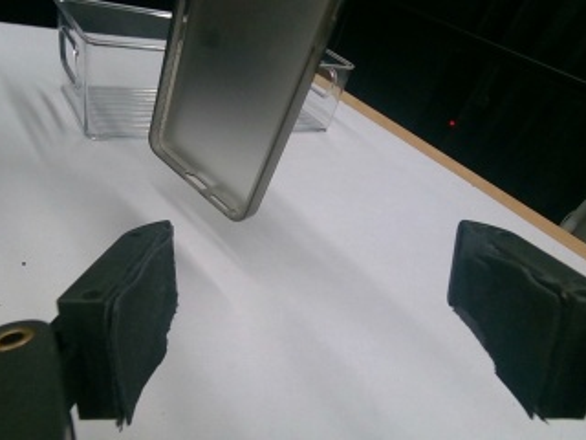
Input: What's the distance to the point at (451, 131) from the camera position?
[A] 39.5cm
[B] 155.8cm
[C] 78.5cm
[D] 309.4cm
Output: B
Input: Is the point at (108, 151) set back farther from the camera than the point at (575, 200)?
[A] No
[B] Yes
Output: A
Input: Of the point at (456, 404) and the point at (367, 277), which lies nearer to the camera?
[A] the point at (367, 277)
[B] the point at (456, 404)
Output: B
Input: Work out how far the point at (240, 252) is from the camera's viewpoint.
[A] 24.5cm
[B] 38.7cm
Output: A
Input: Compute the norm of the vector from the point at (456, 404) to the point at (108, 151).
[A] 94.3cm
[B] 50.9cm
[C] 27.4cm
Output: C
